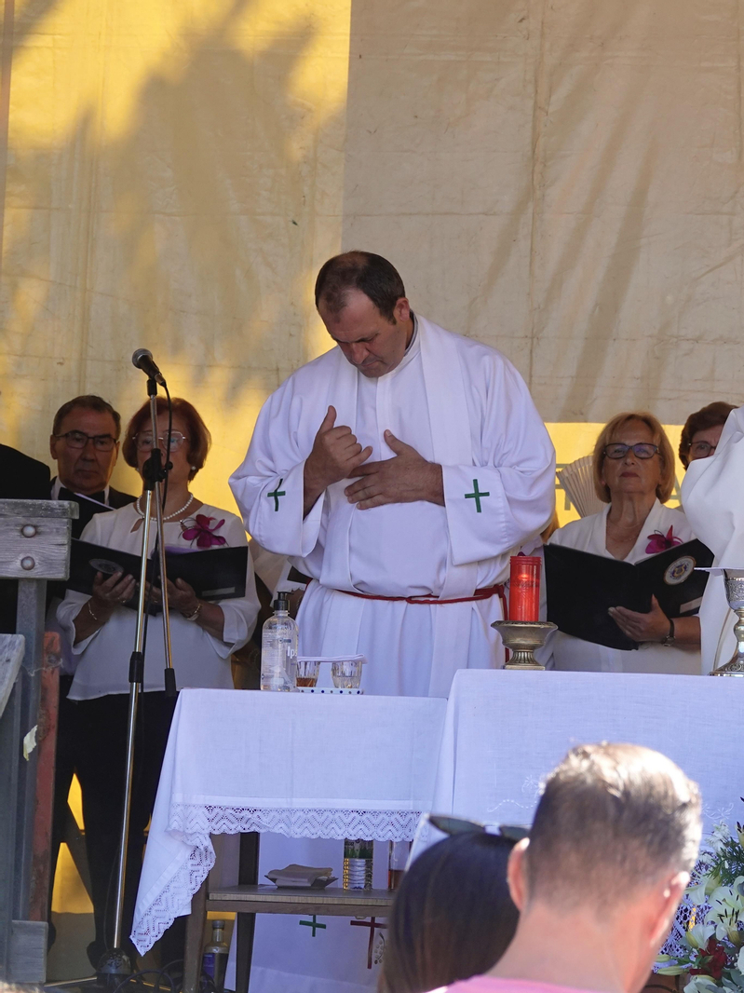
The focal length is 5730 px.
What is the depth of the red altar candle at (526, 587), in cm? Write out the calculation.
Edge pixels: (525, 554), (523, 621)
True size ~ 13.0 cm
Size in pixels = sqrt((525 - 523)**2 + (621 - 554)**2) = 67 px
Distance from the camera = focal length * true size / size in pixels = 5730 * 13.0 / 67 = 1111.8 cm
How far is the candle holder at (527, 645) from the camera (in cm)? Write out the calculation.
Edge pixels: (491, 625), (556, 626)
True size ~ 12.7 cm
Size in pixels = sqrt((556 - 491)**2 + (626 - 625)**2) = 65 px
Distance from the camera = focal length * true size / size in pixels = 5730 * 12.7 / 65 = 1119.6 cm
